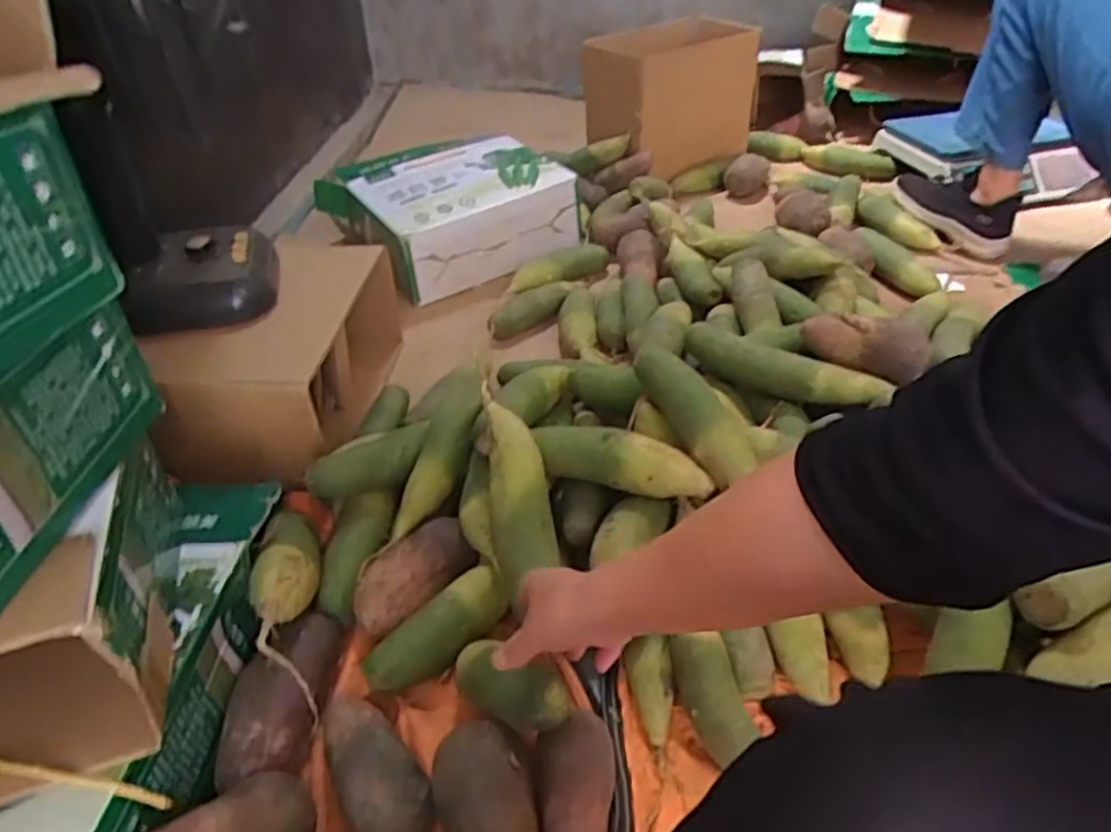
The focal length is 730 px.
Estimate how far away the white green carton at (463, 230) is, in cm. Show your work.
Opposite edges: (353, 239), (568, 168)
True size ≈ 43.2 cm
Size in pixels = √((568 - 353)² + (239 - 168)²) = 226 px
Depth = focal length · true size / size in pixels = 730 · 43.2 / 226 = 139.5 cm
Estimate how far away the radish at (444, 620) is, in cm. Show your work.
Opposite edges: (370, 690), (499, 585)
True size ≈ 16.3 cm
Size in pixels = √((499 - 370)² + (690 - 585)²) = 166 px
Depth = focal length · true size / size in pixels = 730 · 16.3 / 166 = 71.7 cm
